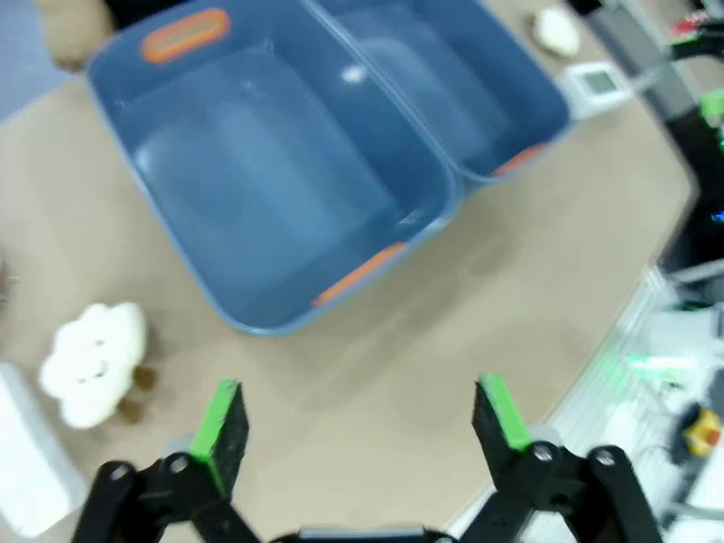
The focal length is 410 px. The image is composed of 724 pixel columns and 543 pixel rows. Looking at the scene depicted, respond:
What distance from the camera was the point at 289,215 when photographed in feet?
1.169

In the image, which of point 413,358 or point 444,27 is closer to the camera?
point 413,358

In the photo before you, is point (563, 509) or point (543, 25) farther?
point (543, 25)

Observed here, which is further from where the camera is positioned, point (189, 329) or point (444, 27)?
point (444, 27)

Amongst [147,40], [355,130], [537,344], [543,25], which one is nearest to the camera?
[147,40]

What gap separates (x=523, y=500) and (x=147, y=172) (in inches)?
14.36

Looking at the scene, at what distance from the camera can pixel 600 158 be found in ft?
1.718

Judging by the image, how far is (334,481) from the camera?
323 mm

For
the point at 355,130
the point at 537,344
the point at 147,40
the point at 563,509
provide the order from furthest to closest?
1. the point at 537,344
2. the point at 355,130
3. the point at 147,40
4. the point at 563,509

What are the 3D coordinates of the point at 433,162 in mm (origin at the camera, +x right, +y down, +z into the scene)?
(57, -92, 315)

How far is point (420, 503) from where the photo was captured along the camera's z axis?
340 mm

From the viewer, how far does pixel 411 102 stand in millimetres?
424

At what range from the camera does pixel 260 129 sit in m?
0.366

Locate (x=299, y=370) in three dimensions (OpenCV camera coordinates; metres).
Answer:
(-0.052, 0.078, 0.336)

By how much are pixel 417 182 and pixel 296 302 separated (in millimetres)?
145

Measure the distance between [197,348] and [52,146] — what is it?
25.2 cm

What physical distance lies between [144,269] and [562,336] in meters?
0.437

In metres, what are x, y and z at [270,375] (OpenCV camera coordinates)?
(-0.075, 0.081, 0.328)

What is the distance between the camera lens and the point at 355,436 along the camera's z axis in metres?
0.338

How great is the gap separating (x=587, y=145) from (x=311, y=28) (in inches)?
16.83

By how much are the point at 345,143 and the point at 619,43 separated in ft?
10.022

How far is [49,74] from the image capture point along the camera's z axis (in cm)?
103.9

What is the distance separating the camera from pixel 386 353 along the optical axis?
362 millimetres
